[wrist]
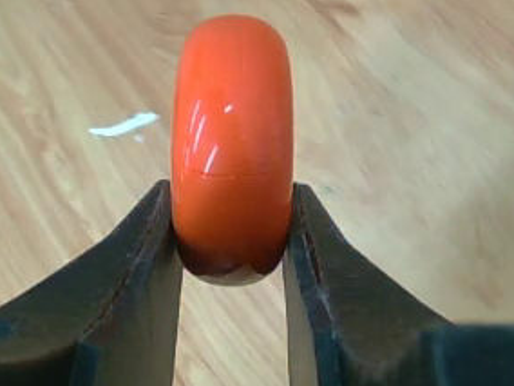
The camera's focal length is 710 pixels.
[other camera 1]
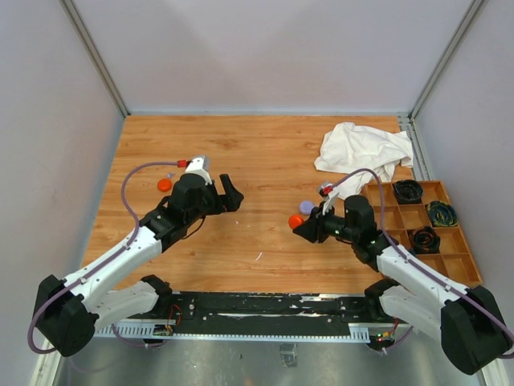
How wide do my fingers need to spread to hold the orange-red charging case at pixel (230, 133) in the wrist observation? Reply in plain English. That'd be about 0.8 in.
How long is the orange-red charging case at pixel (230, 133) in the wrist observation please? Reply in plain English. Estimated 1.7 in.
